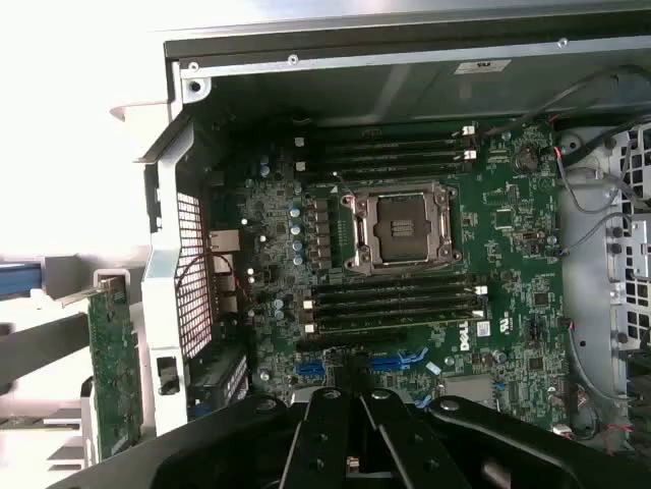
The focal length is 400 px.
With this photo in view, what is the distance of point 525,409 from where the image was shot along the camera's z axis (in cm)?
35.9

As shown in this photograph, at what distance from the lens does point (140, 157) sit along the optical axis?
0.672ft

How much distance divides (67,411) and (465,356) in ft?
1.191

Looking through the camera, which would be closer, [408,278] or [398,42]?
[398,42]

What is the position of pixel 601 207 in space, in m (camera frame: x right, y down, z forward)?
(0.259, -0.039, 0.370)

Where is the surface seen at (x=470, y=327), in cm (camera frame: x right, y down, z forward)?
(13.0, 6.9, 35.6)

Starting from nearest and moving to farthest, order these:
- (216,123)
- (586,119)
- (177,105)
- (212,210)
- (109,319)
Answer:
(177,105) → (216,123) → (109,319) → (212,210) → (586,119)

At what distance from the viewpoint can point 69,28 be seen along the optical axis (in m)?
0.362

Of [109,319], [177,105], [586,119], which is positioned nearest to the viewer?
[177,105]

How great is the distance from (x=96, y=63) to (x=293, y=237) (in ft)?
0.797

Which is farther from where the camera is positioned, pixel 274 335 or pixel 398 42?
pixel 274 335

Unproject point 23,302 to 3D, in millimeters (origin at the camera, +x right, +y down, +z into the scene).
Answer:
(-276, 48, 364)

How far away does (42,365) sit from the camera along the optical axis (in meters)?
0.293

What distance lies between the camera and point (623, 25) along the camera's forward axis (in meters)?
0.207

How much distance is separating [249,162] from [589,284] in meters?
0.333

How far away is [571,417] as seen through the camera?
1.184 feet

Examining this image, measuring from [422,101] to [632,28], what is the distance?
0.414 feet

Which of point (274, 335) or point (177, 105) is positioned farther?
point (274, 335)

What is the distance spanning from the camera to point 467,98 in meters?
0.299

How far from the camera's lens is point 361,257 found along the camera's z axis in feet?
1.141

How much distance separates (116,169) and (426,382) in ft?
1.123

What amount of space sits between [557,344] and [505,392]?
65 mm

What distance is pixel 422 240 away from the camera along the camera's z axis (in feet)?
1.147
